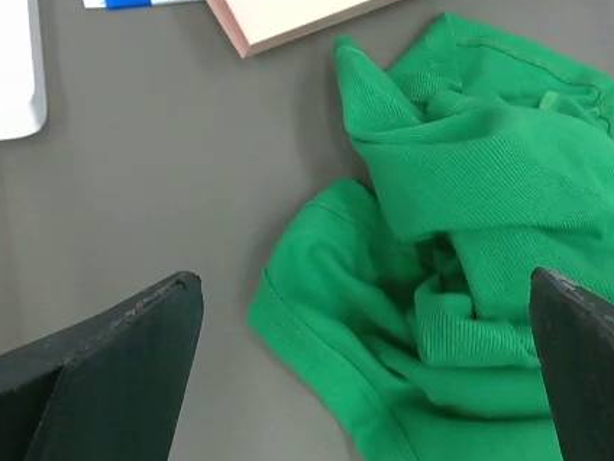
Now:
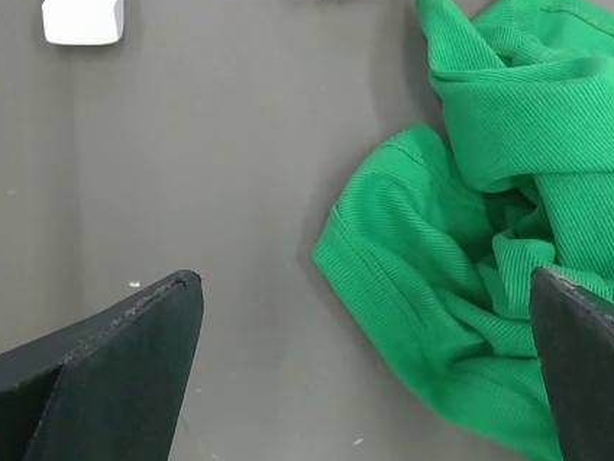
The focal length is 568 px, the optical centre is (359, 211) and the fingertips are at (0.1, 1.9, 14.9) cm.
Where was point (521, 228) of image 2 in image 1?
[446, 273]
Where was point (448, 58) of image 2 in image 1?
[361, 119]
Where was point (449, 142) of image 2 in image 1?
[375, 193]
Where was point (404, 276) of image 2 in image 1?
[336, 332]
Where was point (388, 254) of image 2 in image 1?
[319, 312]
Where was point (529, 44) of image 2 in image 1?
[443, 91]
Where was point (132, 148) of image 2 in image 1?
[65, 231]
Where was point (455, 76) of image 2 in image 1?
[368, 137]
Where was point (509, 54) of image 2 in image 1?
[426, 100]
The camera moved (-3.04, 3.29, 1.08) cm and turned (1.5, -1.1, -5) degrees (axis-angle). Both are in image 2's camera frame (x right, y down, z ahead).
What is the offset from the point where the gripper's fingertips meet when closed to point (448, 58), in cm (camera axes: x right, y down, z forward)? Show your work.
In image 1: (361, 119)
Lens distortion: small
Corrected for the turn = (361, 119) rotated by (-1.5, 1.1, 5) degrees = (379, 135)
Shift in y = 135 − 58 = 77 px
Pixels from centre = 135 − 211 = -76 px
Depth = (focal length × move down − pixels from centre × move ahead) ÷ shift = (568 × 3.29 − (-76) × 1.08) ÷ 77 = (1868.72 − (-82.08)) ÷ 77 = 1950.8 ÷ 77 = 25.3 cm
Right of the camera = (x − centre x) × depth ÷ focal length = (448 − 359) × 25.3 ÷ 568 = 4.0 cm
Down from the camera = (y − centre y) × depth ÷ focal length = (58 − 211) × 25.3 ÷ 568 = -6.8 cm
Offset = (right, down, depth) − fingertips = (4.0, -6.8, 25.3) − (0.1, 1.9, 14.9) = (3.9, -8.7, 10.4) cm
Would closing now pinch that exact spot? no
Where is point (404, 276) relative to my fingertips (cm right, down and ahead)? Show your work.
In image 1: (336, 332)
Lens distortion: small
Corrected for the turn = (336, 332) rotated by (-1.5, 1.1, 5) degrees = (336, 346)
Shift in y = 346 − 276 = 70 px
Pixels from centre = 346 − 211 = 135 px
Depth = (focal length × move down − pixels from centre × move ahead) ÷ shift = (568 × 3.29 − 135 × 1.08) ÷ 70 = (1868.72 − 145.8) ÷ 70 = 1722.92 ÷ 70 = 24.6 cm
Right of the camera = (x − centre x) × depth ÷ focal length = (404 − 359) × 24.6 ÷ 568 = 1.9 cm
Down from the camera = (y − centre y) × depth ÷ focal length = (276 − 211) × 24.6 ÷ 568 = 2.8 cm
Offset = (right, down, depth) − fingertips = (1.9, 2.8, 24.6) − (0.1, 1.9, 14.9) = (1.8, 0.9, 9.7) cm
Would closing now pinch that exact spot? no
